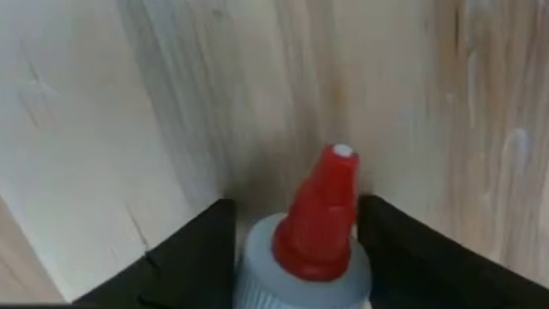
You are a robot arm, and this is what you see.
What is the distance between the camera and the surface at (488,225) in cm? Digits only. 11.3
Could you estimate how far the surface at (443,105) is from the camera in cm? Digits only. 9.6
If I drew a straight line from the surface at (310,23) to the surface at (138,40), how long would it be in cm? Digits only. 3.3
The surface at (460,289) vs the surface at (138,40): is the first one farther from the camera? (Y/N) N
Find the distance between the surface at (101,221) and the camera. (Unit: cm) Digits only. 11.3
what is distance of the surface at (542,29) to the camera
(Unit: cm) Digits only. 8.7
